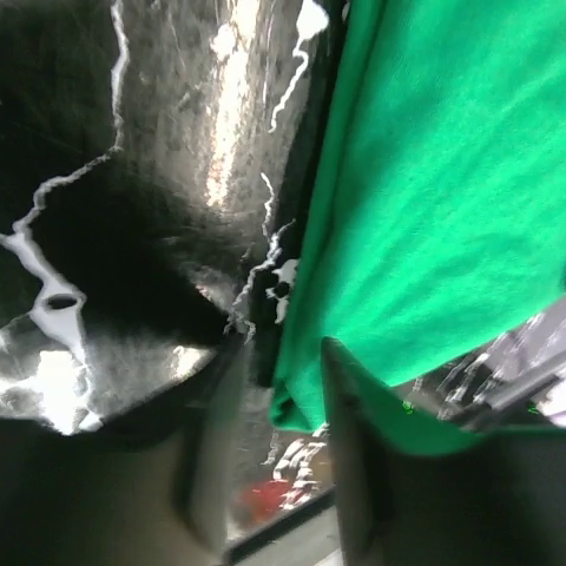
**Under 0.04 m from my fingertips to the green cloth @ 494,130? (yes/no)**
no

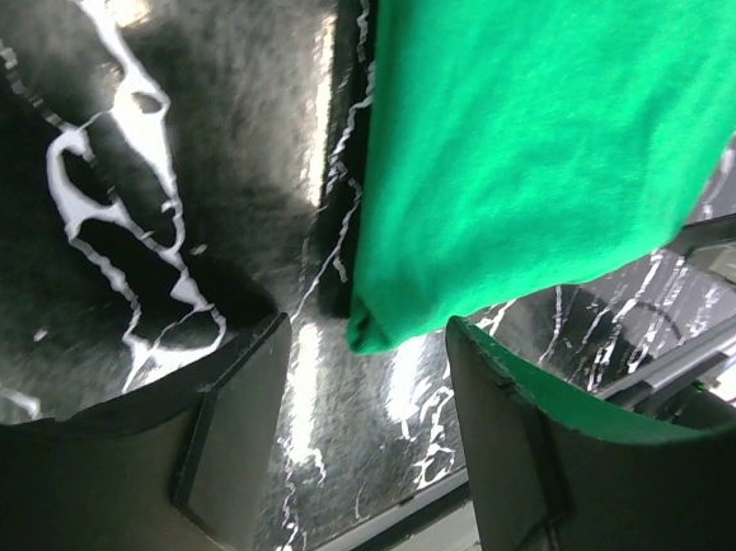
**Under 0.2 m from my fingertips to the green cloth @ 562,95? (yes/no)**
yes

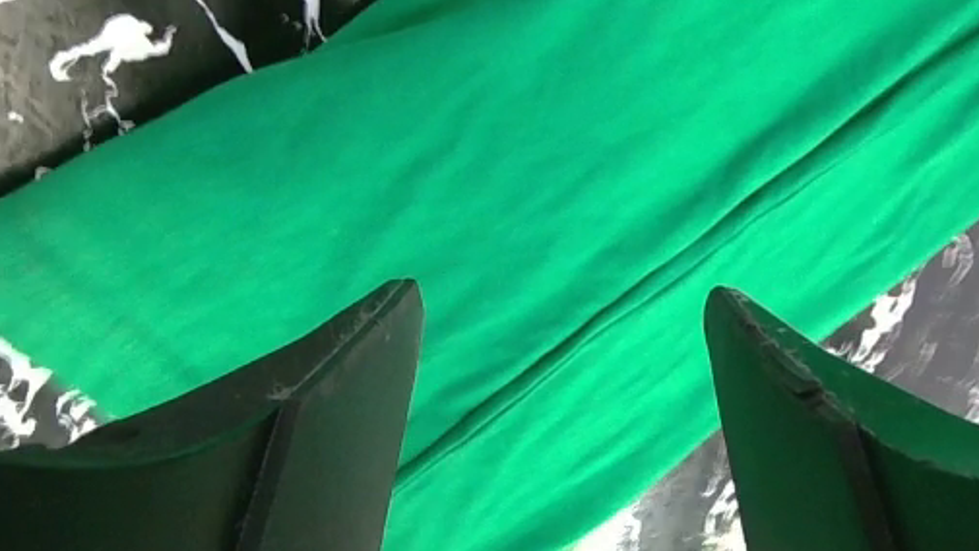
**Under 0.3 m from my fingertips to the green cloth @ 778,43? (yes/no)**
yes

